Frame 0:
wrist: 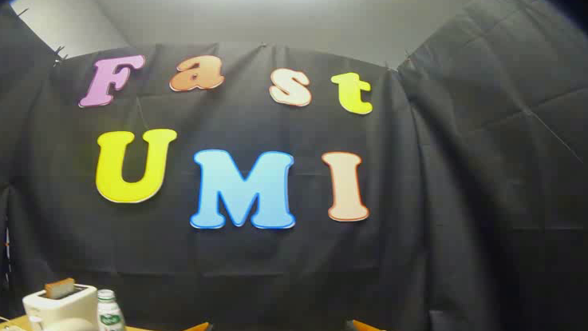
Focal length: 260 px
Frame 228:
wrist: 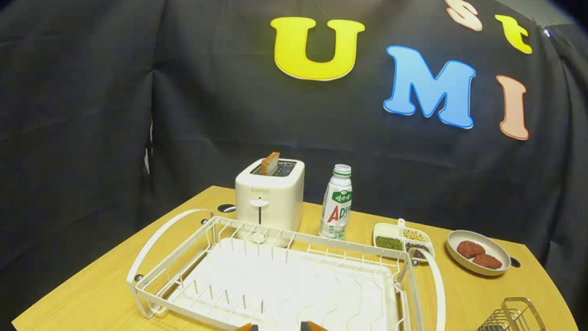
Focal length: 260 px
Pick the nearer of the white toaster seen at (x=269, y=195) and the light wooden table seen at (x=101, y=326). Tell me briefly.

The light wooden table.

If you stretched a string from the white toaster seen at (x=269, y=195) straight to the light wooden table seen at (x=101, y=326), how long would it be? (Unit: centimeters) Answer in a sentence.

It's about 38.2 cm.

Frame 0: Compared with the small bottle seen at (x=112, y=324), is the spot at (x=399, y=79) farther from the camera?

yes

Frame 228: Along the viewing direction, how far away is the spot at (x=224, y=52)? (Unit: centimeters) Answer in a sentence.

That's 84.7 cm.

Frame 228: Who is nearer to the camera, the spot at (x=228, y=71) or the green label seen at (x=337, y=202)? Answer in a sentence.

That's the green label seen at (x=337, y=202).

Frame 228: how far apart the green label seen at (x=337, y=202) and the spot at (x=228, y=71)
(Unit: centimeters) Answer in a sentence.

It's about 66.8 cm.

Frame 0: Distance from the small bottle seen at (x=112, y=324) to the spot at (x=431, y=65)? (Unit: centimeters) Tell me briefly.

About 149.0 cm apart.

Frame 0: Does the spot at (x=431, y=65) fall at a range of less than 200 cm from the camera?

yes

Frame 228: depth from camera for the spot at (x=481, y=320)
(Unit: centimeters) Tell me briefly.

27.8 cm from the camera.

